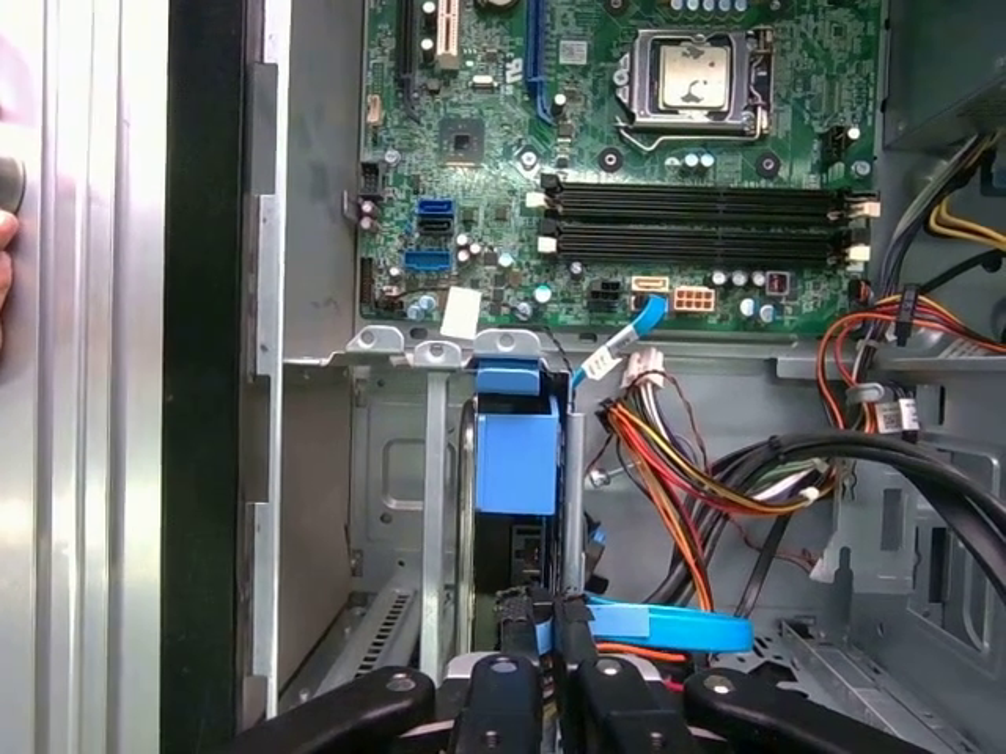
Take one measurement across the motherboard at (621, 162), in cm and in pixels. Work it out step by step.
True span ≈ 25.0 cm
Endpoints: (361, 157), (872, 168)
Span in pixels = sqrt((872 - 361)^2 + (168 - 157)^2) = 511 px
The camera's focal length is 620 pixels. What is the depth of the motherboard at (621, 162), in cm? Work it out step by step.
Depth = focal length * true span / span in pixels = 620 * 25.0 / 511 = 30.3 cm
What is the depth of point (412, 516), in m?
0.33
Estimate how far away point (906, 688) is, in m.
0.27
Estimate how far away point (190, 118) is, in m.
0.15
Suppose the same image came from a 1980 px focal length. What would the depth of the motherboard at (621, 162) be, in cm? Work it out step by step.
Depth = focal length * true span / span in pixels = 1980 * 25.0 / 511 = 96.9 cm
